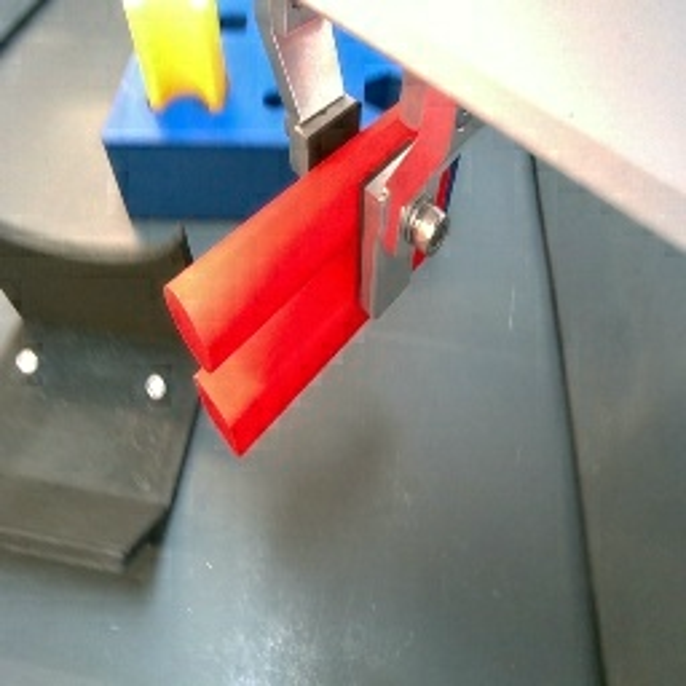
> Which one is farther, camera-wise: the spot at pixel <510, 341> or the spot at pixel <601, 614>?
The spot at pixel <510, 341>.
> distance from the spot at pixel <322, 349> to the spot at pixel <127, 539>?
11.0cm.
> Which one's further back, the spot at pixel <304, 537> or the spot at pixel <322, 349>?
The spot at pixel <304, 537>.
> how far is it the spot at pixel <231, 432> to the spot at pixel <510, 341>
20.0cm.
